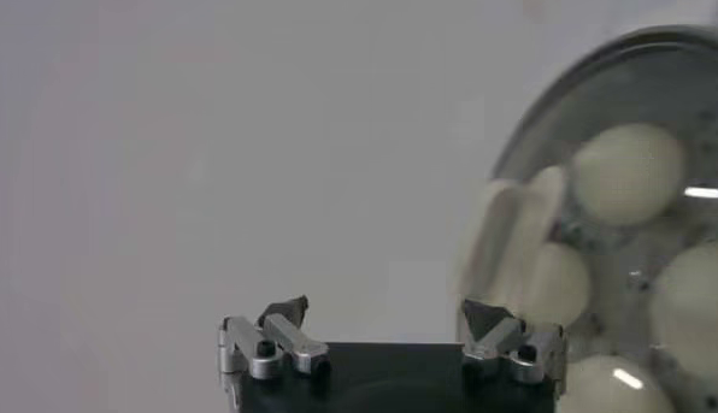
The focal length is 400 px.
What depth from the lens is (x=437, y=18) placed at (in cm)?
54.2

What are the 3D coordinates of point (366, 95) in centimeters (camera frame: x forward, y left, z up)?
(54.6, -1.1, 15.2)

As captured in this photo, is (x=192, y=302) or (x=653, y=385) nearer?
(x=653, y=385)

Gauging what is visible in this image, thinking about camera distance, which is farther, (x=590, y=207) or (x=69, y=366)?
(x=69, y=366)

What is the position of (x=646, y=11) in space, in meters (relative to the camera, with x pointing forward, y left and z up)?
(0.543, -0.405, 0.275)

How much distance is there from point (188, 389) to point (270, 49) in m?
0.497

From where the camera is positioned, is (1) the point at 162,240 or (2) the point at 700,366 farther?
(1) the point at 162,240

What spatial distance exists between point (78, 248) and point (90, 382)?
0.635ft

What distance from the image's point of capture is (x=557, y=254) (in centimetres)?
34.0

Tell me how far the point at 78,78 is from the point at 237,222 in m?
0.285

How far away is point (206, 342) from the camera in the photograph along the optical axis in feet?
1.891

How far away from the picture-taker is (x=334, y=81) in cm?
53.9

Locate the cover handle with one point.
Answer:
[513,234]

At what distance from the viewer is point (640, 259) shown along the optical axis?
0.280 meters

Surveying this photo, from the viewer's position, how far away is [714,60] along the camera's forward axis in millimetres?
241

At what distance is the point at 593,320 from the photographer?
308 mm

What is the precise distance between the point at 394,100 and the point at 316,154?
5.21 inches

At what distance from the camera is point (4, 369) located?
1.826 ft
